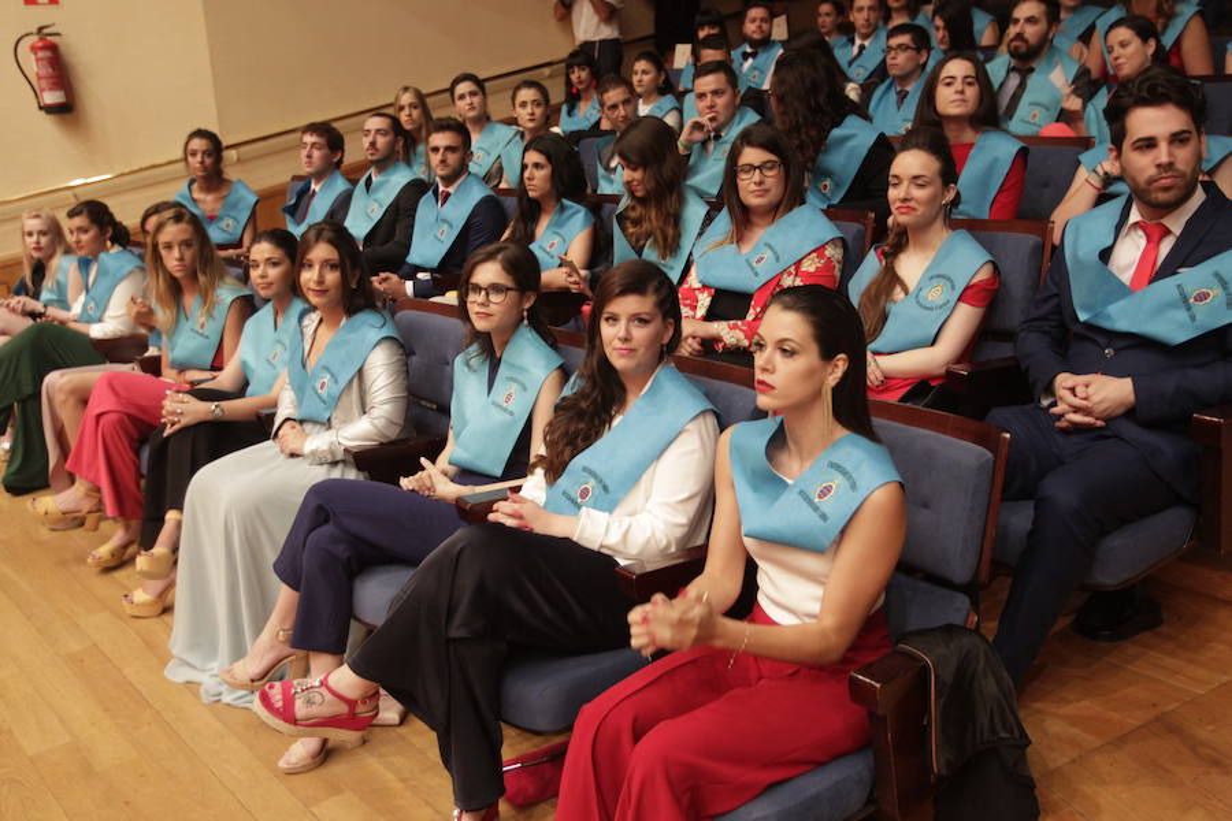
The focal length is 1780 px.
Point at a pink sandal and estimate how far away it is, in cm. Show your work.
Pixel: (315, 725)
Edges: (255, 702), (371, 721)
Size in pixels = √((371 − 255)² + (721 − 702)²) = 118 px
Real size ≈ 27.0 cm
Distance from the camera = focal length × real size / size in pixels = 1780 × 27.0 / 118 = 407.3 cm
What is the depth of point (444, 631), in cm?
372.0
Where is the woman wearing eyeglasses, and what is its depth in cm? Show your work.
Pixel: (426, 497)
Edges: (278, 764), (537, 263)
Size in pixels = √((537 − 278)² + (764 − 263)²) = 564 px
Real size ≈ 140.2 cm
Distance from the camera = focal length × real size / size in pixels = 1780 × 140.2 / 564 = 442.5 cm
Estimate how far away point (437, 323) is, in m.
4.918
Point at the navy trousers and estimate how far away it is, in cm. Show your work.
Pixel: (1064, 517)
Edges: (1015, 679), (1091, 430)
Size in pixels = √((1091 − 1015)² + (679 − 430)²) = 260 px
Real size ≈ 58.4 cm
Distance from the camera = focal length × real size / size in pixels = 1780 × 58.4 / 260 = 399.8 cm
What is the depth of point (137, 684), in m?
4.706
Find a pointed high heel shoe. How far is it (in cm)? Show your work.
Pixel: (255, 684)
Edges: (223, 683), (307, 654)
Size in pixels = √((307 − 223)² + (683 − 654)²) = 89 px
Real size ≈ 21.9 cm
Distance from the camera = focal length × real size / size in pixels = 1780 × 21.9 / 89 = 438.0 cm
